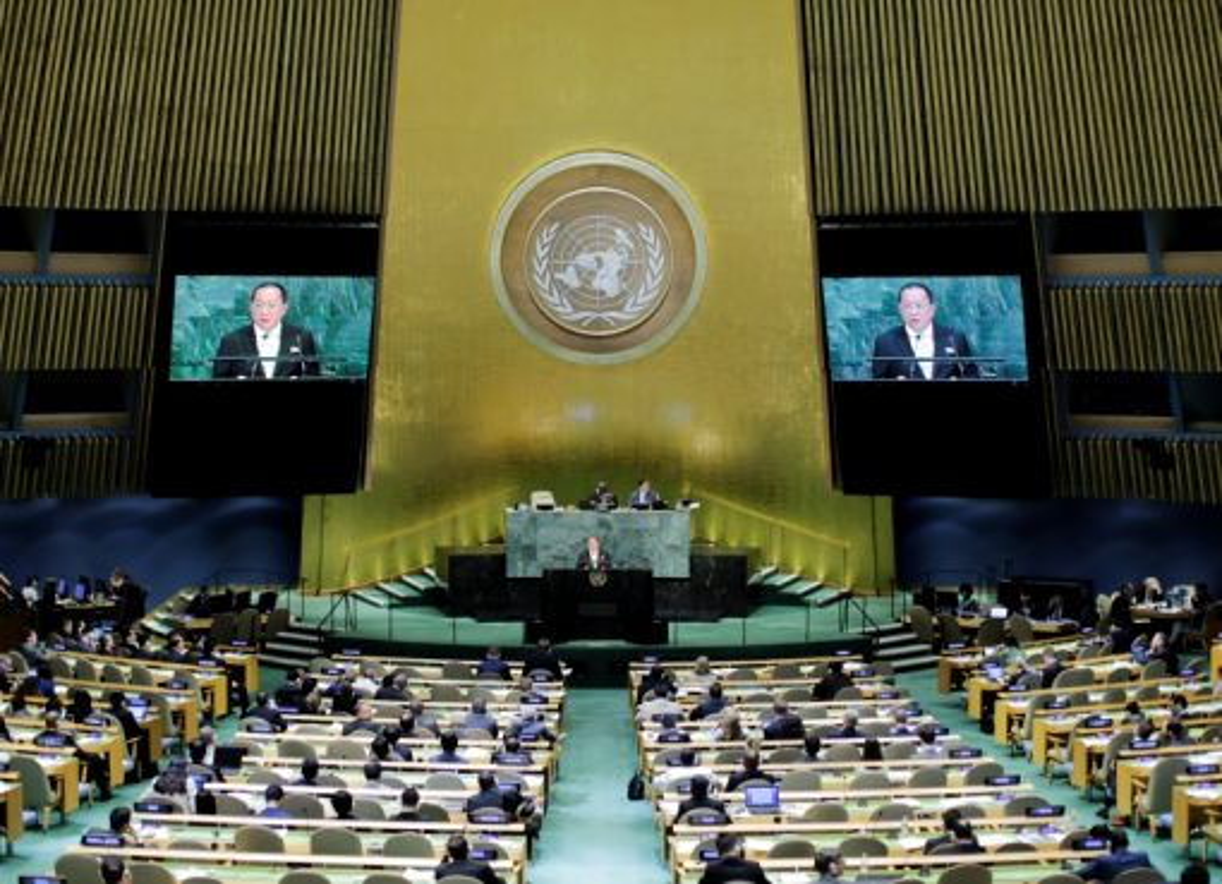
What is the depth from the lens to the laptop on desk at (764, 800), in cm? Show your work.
Opposite edges: (743, 800), (780, 799)
Actual size across the line of sight ≈ 27.2 cm
Apparent size = √((780 − 743)² + (800 − 799)²) = 37 px
Focal length ≈ 1430 px
Depth = focal length × actual size / apparent size = 1430 × 27.2 / 37 = 1051.2 cm
